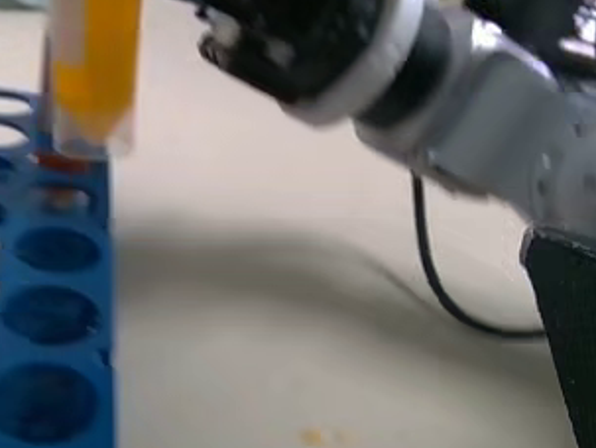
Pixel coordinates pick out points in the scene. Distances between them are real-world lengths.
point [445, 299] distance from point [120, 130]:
168 millimeters
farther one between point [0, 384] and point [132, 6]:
point [132, 6]
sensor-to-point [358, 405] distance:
284 millimeters
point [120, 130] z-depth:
268 millimeters
